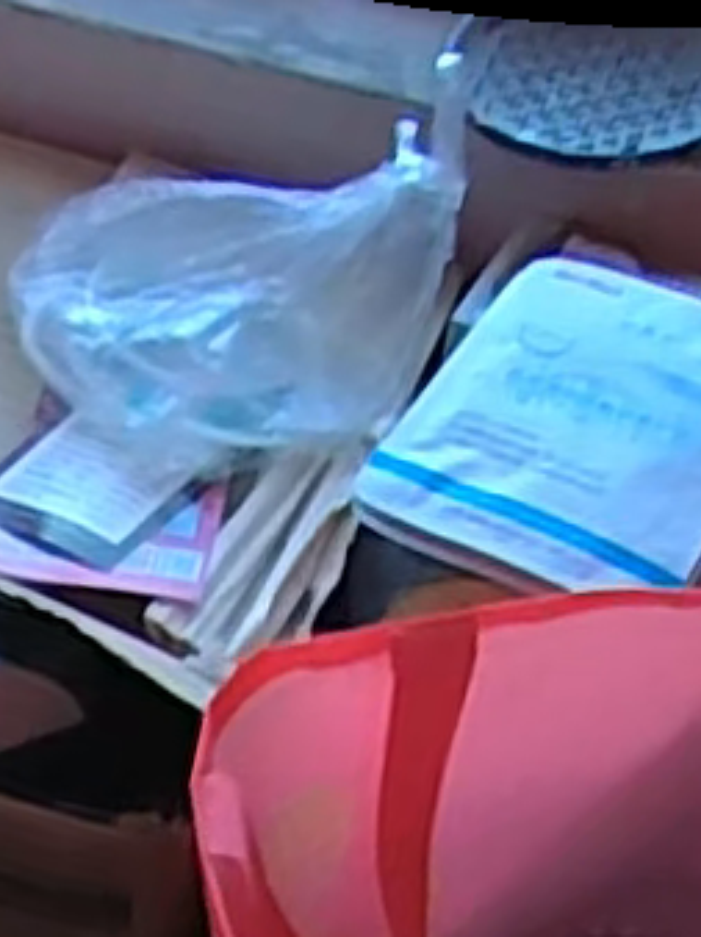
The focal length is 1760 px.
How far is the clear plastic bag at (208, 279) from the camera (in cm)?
75.6
